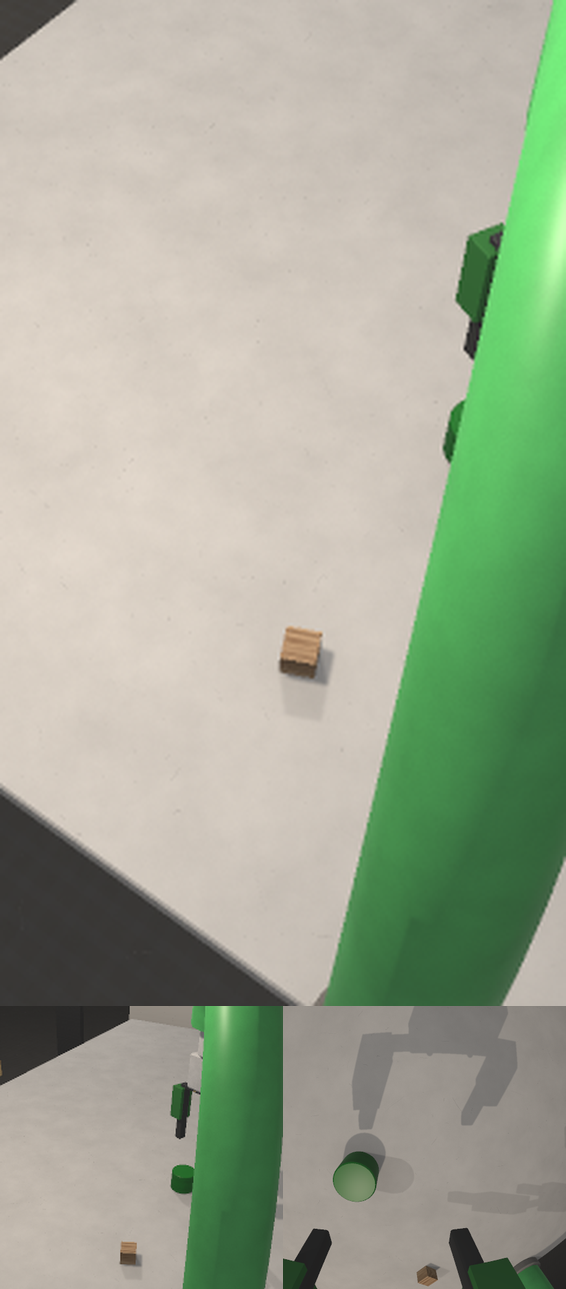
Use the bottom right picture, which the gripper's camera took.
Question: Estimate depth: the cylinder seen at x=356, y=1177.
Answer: 0.183 metres.

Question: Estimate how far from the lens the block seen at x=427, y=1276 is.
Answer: 0.263 metres.

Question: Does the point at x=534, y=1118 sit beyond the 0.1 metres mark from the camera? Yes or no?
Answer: Yes.

